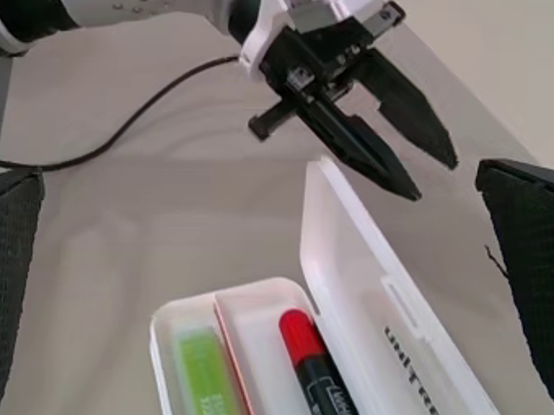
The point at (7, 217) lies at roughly 8 centimeters from the camera.
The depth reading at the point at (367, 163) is 33 centimeters.
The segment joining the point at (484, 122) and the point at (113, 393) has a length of 32 centimeters.
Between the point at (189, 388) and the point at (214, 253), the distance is 9 centimeters.
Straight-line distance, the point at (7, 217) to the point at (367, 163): 26 centimeters.
